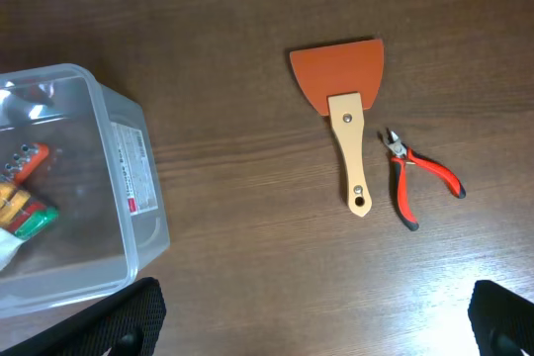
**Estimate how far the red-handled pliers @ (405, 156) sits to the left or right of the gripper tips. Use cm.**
9.9 cm right

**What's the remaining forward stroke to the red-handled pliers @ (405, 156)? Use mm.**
Around 256 mm

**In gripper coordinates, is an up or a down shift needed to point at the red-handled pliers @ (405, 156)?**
Down

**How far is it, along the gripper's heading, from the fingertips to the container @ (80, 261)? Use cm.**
Around 20.8 cm

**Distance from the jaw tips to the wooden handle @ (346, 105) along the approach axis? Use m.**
Around 0.266 m

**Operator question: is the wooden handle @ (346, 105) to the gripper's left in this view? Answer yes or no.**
No

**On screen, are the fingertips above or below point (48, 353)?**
Above

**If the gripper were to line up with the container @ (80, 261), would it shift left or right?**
Left

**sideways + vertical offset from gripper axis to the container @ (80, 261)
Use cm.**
26.0 cm left; 16.0 cm down

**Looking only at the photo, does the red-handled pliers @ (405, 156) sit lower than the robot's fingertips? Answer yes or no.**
No

